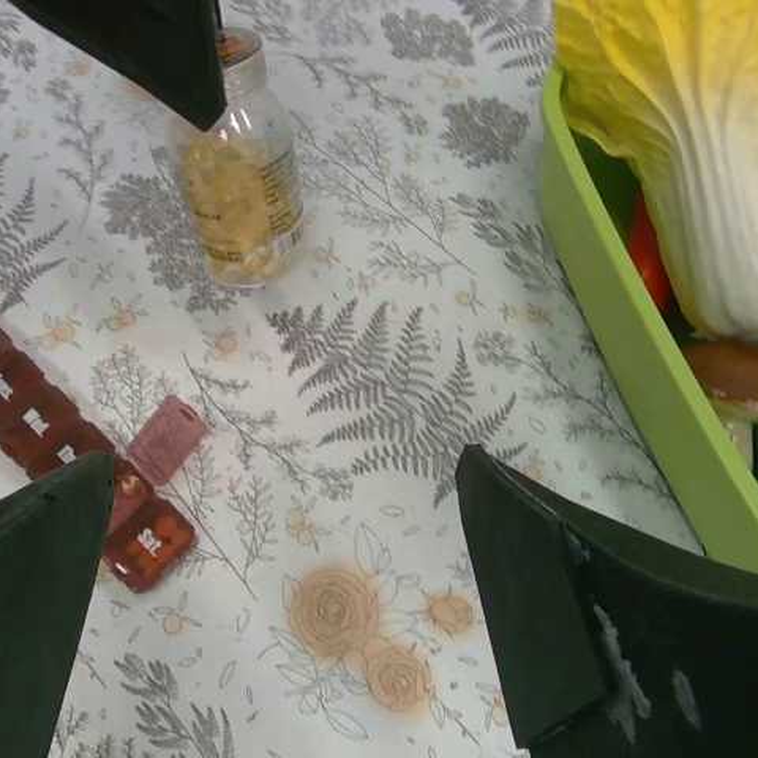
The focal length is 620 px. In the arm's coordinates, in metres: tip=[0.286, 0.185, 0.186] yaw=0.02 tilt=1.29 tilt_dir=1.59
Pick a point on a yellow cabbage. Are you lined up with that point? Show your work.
Yellow cabbage: pixel (686, 142)
Spot straight below the gripper: (291, 566)
Error right in the image ~ 0.177 m
Error up in the image ~ 0.168 m
Image right, in the arm's axes = (cos(yaw), sin(yaw)) = (cos(0.02), sin(0.02)) = (1.000, 0.020)
Image up, in the arm's axes = (-sin(yaw), cos(yaw)) = (-0.020, 1.000)
Move = error right * image right + error up * image up = 0.177 * (1.000, 0.020) + 0.168 * (-0.020, 1.000) = (0.174, 0.172) m
Target = tip + move = (0.286, 0.185) + (0.174, 0.172) = (0.460, 0.357) m
Length of the move = sqrt(0.174**2 + 0.172**2) = 0.245 m
Lined up (within 0.02 m)? 0.245 >= 0.02, so no
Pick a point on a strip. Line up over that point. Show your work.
Strip: pixel (35, 422)
Spot straight below the gripper: (291, 566)
Error right in the image ~ -0.128 m
Error up in the image ~ 0.067 m
Image right, in the arm's axes = (cos(yaw), sin(yaw)) = (cos(0.02), sin(0.02)) = (1.000, 0.020)
Image up, in the arm's axes = (-sin(yaw), cos(yaw)) = (-0.020, 1.000)
Move = error right * image right + error up * image up = -0.128 * (1.000, 0.020) + 0.067 * (-0.020, 1.000) = (-0.129, 0.064) m
Target = tip + move = (0.286, 0.185) + (-0.129, 0.064) = (0.157, 0.249) m
Length of the move = sqrt((-0.129)**2 + 0.064**2) = 0.144 m
Already lined up (within 0.02 m)? 0.144 >= 0.02, so no
